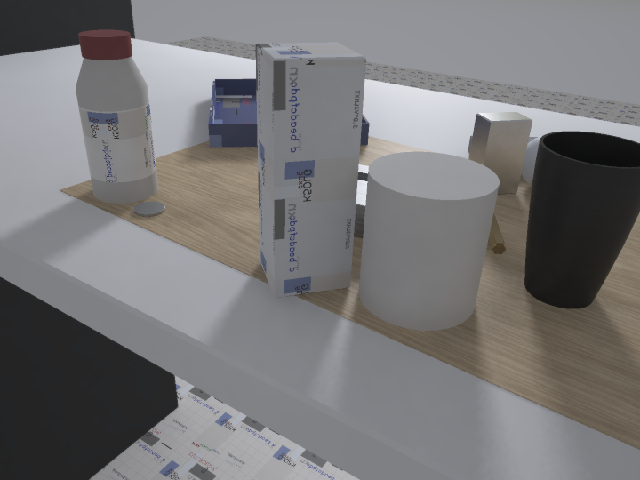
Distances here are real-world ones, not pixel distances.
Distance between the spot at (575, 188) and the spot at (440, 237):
6.6 cm
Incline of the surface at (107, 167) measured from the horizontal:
90°
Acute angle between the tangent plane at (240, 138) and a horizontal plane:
90°
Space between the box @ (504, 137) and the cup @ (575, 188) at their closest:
9.7 cm
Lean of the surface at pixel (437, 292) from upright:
0°
